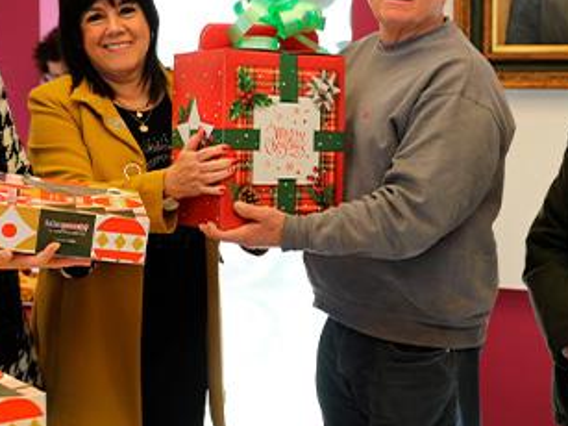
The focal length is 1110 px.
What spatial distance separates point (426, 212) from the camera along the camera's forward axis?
2236mm

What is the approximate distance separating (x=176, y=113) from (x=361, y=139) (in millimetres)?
400

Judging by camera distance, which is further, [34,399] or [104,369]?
[104,369]

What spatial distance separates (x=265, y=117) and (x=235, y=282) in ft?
8.29

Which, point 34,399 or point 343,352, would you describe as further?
point 343,352

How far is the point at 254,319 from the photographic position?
4.64 metres

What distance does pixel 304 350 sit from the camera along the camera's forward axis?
457cm

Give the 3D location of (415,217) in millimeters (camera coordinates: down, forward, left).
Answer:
(9, 2228, -265)

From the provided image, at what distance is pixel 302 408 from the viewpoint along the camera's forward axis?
4615mm

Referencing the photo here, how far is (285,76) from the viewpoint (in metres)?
2.21

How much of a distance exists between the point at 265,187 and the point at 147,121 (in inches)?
12.1

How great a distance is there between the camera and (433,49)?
235 cm

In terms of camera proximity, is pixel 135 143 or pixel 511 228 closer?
pixel 135 143

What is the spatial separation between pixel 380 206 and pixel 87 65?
0.68 meters

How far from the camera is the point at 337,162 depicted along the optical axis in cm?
232

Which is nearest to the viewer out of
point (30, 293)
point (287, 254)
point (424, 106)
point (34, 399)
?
point (34, 399)

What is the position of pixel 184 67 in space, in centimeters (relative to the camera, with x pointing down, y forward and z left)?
(-29, 224, 20)

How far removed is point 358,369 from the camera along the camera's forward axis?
2413 mm

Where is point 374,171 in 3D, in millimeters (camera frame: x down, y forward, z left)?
(-89, 2356, -193)

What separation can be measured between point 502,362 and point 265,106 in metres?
1.84

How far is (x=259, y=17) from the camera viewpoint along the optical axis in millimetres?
2231

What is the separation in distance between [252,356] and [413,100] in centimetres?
251

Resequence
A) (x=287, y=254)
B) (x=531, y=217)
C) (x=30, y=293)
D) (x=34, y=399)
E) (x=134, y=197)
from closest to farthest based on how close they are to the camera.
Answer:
(x=34, y=399)
(x=134, y=197)
(x=30, y=293)
(x=531, y=217)
(x=287, y=254)
